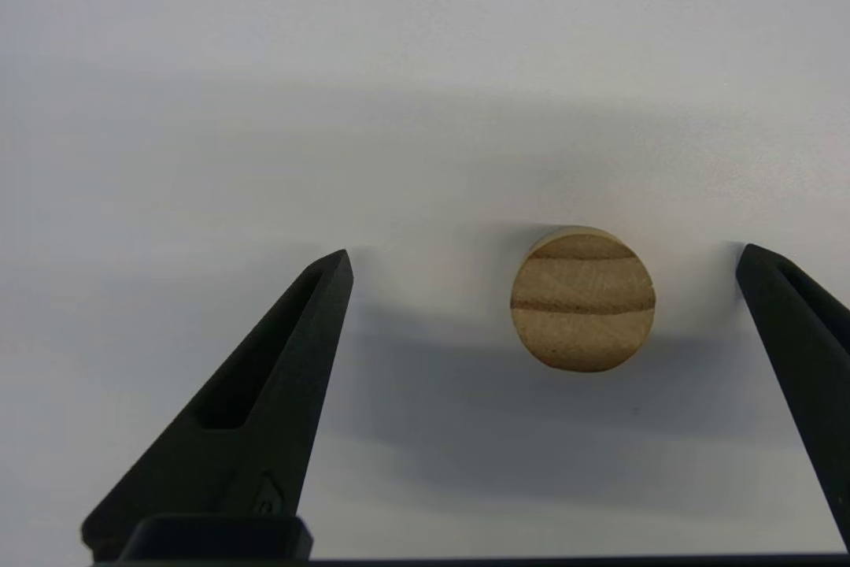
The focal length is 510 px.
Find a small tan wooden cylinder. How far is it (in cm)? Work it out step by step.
Position in the image: (582, 299)
Endpoints: (510, 293), (655, 306)
Span in the image = sqrt((655 - 510)**2 + (306 - 293)**2) = 146 px
True span ~ 3.1 cm
Depth = focal length * true span / span in the image = 510 * 3.1 / 146 = 10.8 cm
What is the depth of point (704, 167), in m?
0.122
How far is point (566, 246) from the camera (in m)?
0.110
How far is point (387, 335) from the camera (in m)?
0.144
